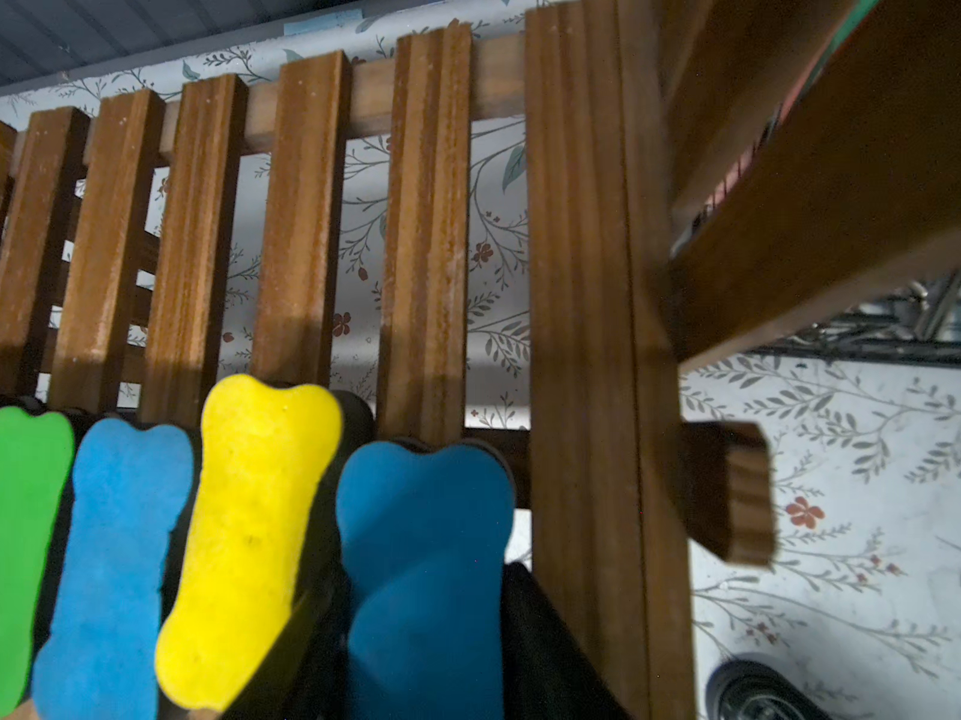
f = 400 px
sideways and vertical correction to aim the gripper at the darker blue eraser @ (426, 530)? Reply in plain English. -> About 0.0 inches left and 0.8 inches up.
